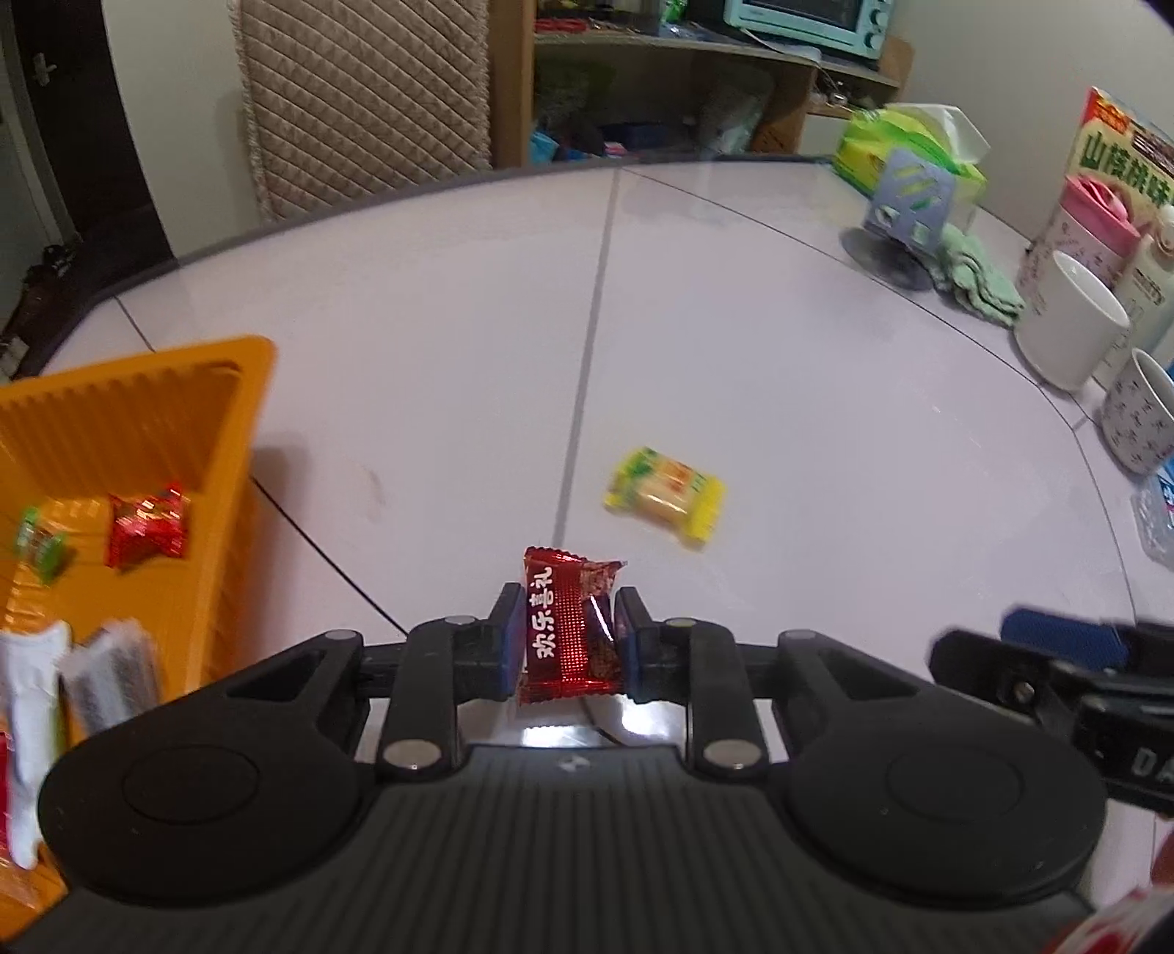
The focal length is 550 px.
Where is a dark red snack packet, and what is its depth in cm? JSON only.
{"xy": [572, 657], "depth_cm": 14.6}
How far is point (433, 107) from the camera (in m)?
0.781
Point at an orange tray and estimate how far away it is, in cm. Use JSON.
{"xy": [132, 425], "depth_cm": 18.1}
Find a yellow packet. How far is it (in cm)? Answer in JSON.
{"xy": [654, 485], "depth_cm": 21.7}
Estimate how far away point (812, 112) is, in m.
0.881
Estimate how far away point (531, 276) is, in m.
0.317
